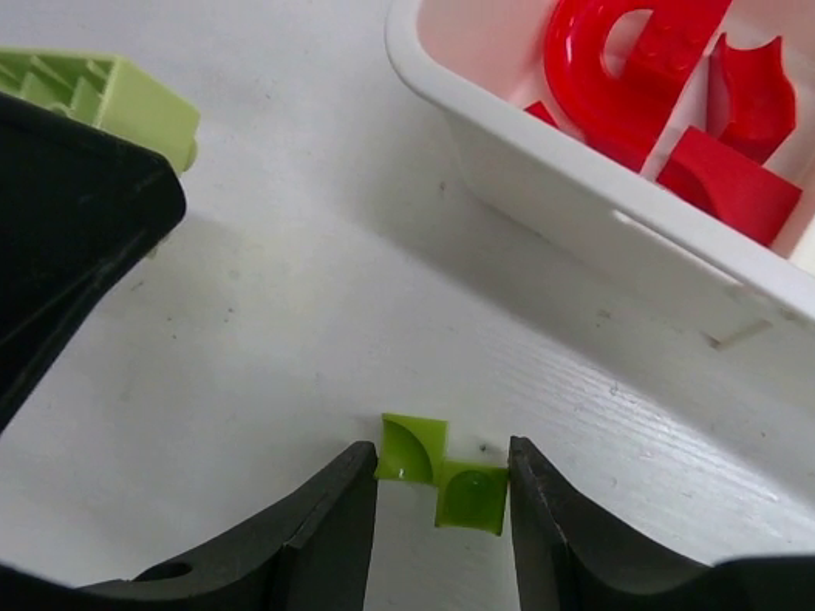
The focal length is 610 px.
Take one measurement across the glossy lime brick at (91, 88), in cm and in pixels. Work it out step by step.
Actual span ≈ 4.0 cm
Edges: (0, 48), (193, 134)
Apparent span = √((193 − 0)² + (134 − 48)²) = 211 px
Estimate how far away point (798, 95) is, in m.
0.166
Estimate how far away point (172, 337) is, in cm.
17.4
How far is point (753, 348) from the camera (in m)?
0.141
